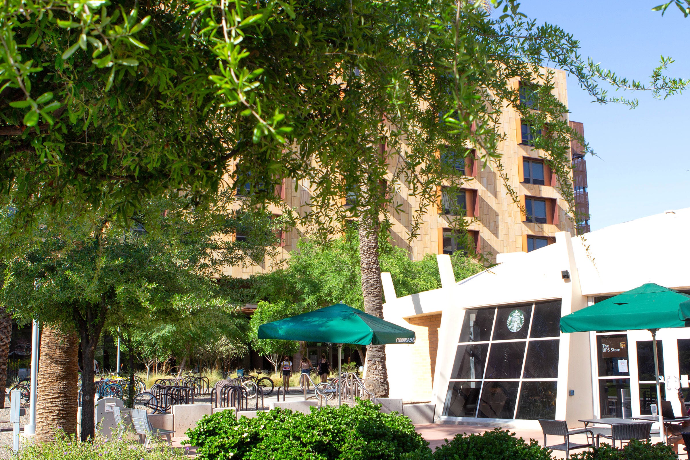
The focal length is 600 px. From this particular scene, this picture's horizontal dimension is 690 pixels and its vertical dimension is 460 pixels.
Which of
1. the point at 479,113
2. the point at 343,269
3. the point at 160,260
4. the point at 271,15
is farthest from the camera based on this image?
the point at 343,269

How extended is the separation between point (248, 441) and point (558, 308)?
9140mm

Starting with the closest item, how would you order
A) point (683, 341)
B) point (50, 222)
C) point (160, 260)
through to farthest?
point (50, 222)
point (160, 260)
point (683, 341)

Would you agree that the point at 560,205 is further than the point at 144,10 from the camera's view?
Yes

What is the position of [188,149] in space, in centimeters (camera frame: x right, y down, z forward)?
(-89, -46, 340)

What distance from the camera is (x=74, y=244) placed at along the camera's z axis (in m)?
8.88

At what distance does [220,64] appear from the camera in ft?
6.49

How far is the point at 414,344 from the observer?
62.8 feet

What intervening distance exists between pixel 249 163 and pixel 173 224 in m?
1.13

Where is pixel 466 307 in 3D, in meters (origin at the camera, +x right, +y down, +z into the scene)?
(3.18, 2.02, 15.60)

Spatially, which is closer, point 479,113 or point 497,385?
point 479,113

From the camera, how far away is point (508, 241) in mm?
41812

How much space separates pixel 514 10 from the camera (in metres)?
2.45

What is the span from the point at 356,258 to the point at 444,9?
2.60 meters

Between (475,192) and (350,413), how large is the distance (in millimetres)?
34877

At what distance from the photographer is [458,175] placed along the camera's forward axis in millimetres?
3959

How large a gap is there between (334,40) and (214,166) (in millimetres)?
1007

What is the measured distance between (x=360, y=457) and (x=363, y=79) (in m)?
4.14

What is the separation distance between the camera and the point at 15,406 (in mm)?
10820

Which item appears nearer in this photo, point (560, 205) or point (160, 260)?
point (160, 260)

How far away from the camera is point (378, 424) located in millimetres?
6684

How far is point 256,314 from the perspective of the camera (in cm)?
3102

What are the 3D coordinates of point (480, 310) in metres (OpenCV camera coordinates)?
(3.54, 2.09, 15.55)
